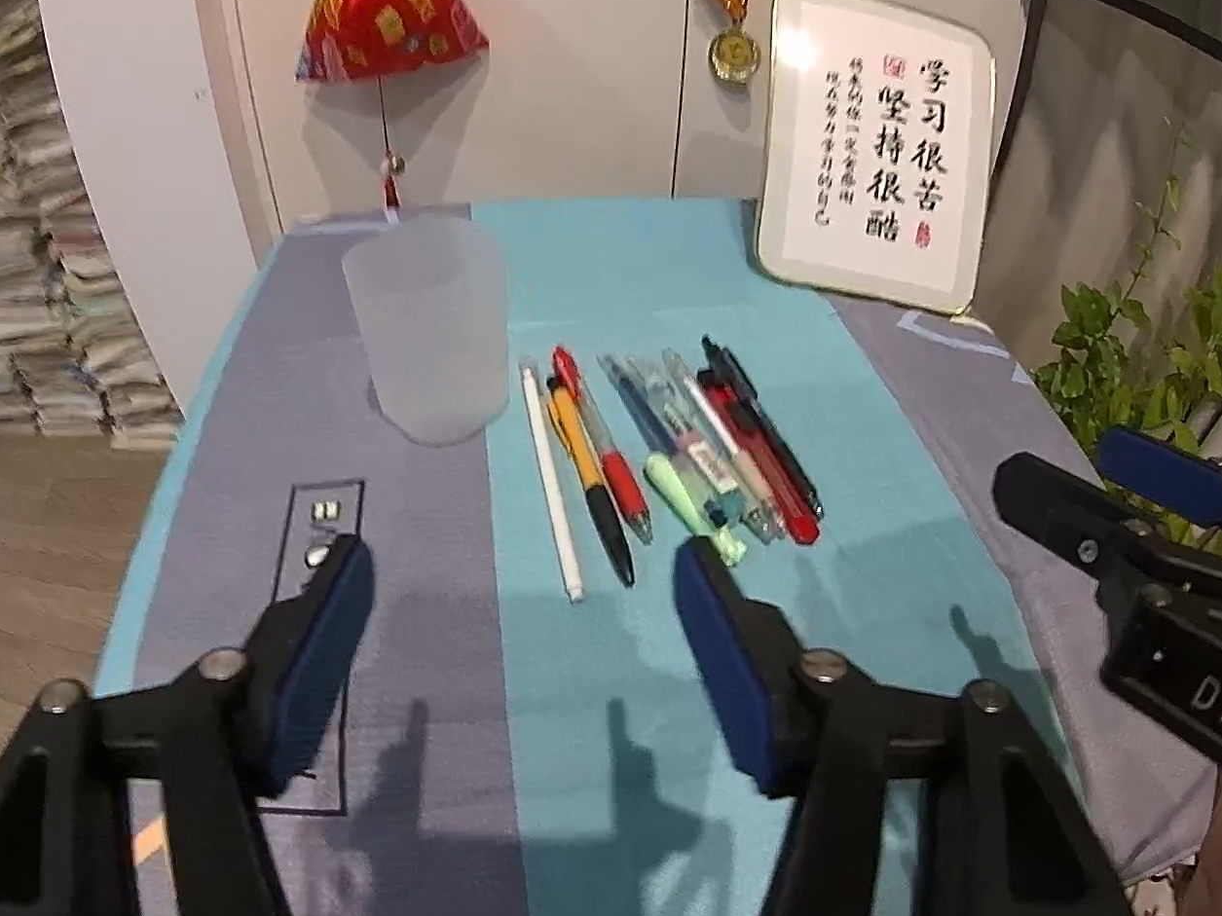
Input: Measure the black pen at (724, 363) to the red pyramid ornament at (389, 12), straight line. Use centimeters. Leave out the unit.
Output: 42
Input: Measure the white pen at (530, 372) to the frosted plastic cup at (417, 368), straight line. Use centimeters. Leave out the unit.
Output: 9
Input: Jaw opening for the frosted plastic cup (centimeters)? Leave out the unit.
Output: 7
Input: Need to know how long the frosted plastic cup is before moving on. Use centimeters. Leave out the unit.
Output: 11
